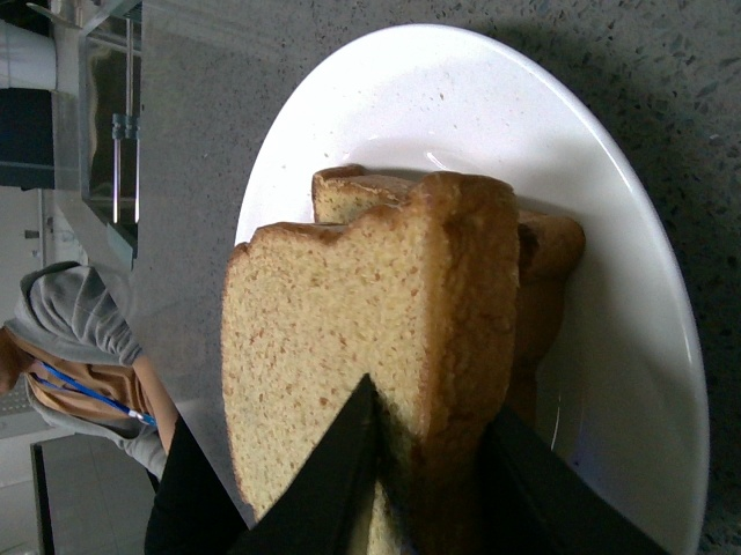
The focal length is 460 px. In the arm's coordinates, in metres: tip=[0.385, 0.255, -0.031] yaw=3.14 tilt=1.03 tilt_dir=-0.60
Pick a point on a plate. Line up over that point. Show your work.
Plate: pixel (412, 98)
Where the gripper would land: (527, 365)
Offset right in the picture ≈ -0.034 m
Offset up in the picture ≈ 0.080 m
Picture right, in the arm's axes = (cos(yaw), sin(yaw)) = (cos(3.14), sin(3.14)) = (-1.000, 0.002)
Picture up, in the arm's axes = (-sin(yaw), cos(yaw)) = (-0.002, -1.000)
Move = offset right · picture right + offset up · picture up = -0.034 · (-1.000, 0.002) + 0.080 · (-0.002, -1.000) = (0.034, -0.080) m
Target = tip + move = (0.385, 0.255) + (0.034, -0.080) = (0.419, 0.175) m
Length of the move = √(0.034² + (-0.080)²) = 0.087 m
Lined up already (within 0.02 m)? 0.087 ≥ 0.02, so no
